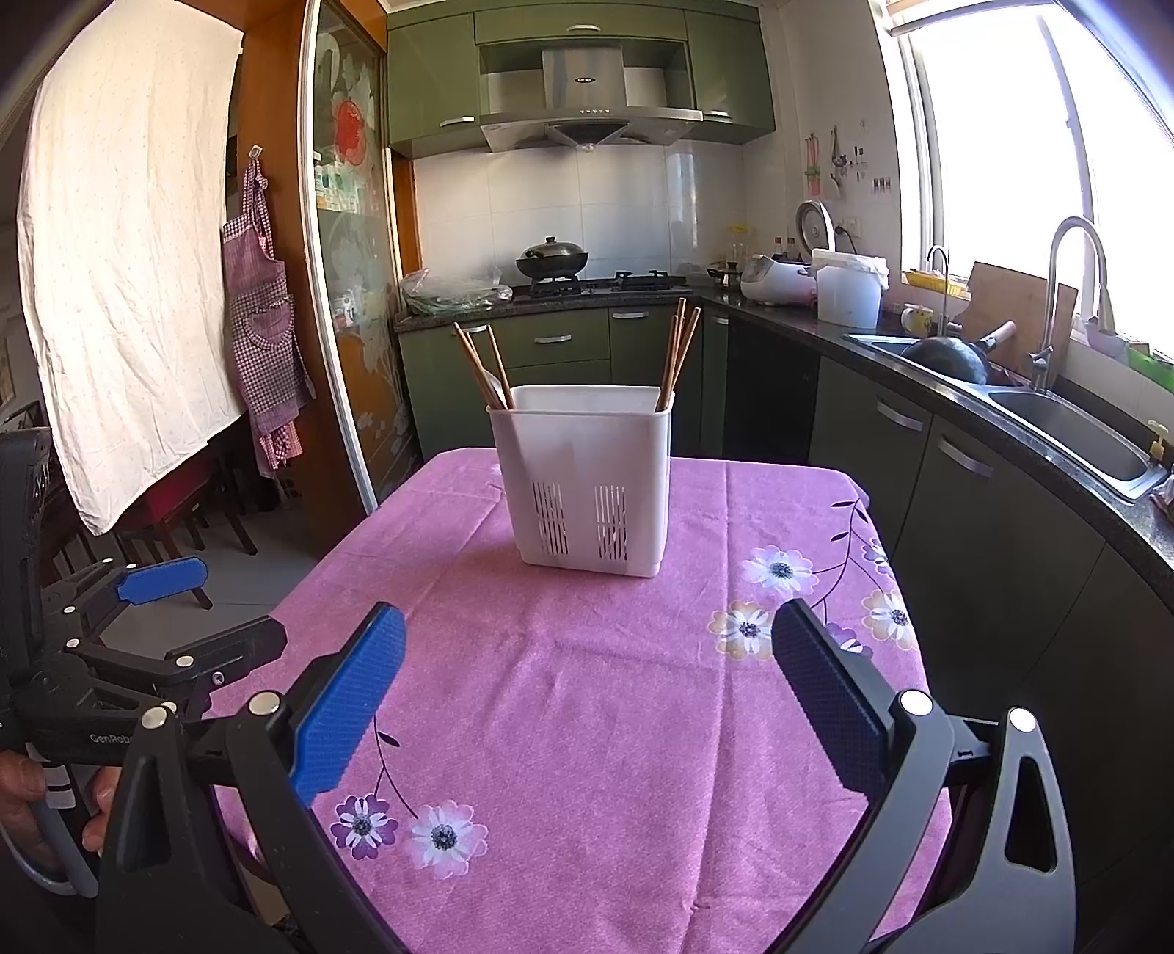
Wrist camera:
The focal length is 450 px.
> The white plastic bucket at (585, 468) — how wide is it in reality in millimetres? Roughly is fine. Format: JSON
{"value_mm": 136}
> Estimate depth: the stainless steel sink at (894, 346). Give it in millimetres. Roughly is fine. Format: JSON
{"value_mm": 902}
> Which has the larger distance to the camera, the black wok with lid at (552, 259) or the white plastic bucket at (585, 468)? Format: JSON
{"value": "black wok with lid"}
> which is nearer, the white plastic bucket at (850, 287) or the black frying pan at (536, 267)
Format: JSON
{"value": "white plastic bucket"}
